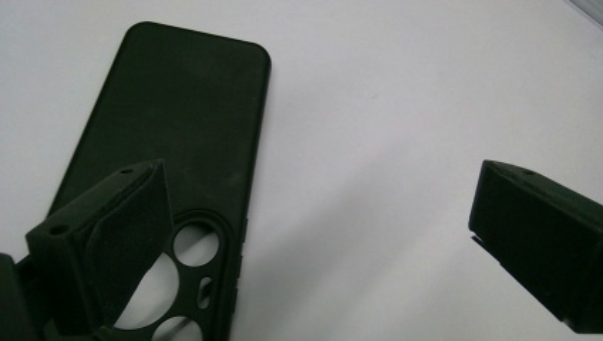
(1) Between the spot at <408, 51> and the case at <177, 112>, what's the distance? Use cm.
Solution: approx. 15 cm
(2) Next, the distance between the spot at <447, 303> and the spot at <46, 100>. Use cm.
Solution: approx. 21 cm
(3) Next: depth of the spot at <408, 51> minus depth of the spot at <457, 274>. Use cm.
Solution: approx. 5 cm
